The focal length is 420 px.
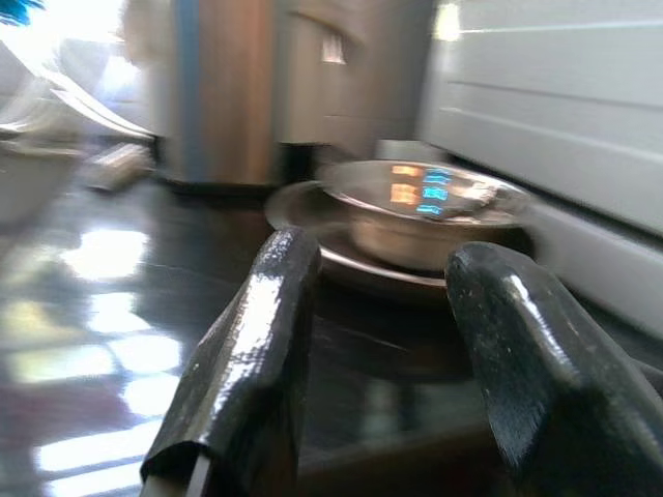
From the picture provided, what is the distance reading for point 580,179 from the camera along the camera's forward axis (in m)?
0.34

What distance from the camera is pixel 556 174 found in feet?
1.18

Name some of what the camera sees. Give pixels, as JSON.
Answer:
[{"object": "steel bowl", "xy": [430, 207]}]

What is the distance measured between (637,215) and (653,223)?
1.1 centimetres

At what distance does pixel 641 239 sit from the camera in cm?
30.1

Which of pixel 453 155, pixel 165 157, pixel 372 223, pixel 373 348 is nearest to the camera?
pixel 373 348

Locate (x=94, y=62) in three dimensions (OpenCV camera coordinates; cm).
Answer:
(-30.6, -22.8, 52.6)

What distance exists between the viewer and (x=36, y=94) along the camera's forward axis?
1.680ft

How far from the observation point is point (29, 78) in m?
0.51

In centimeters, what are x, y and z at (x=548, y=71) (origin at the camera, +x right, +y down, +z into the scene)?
(19.4, -15.0, 36.5)

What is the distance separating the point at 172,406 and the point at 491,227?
0.746ft

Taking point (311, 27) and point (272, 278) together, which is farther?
point (311, 27)

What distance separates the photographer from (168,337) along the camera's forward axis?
20.2 cm

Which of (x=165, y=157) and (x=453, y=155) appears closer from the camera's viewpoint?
(x=165, y=157)

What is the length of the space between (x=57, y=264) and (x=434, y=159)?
0.43 m

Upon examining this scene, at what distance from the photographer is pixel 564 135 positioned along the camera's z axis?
0.35m

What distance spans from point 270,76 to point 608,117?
0.28 metres

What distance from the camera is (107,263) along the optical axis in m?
0.26
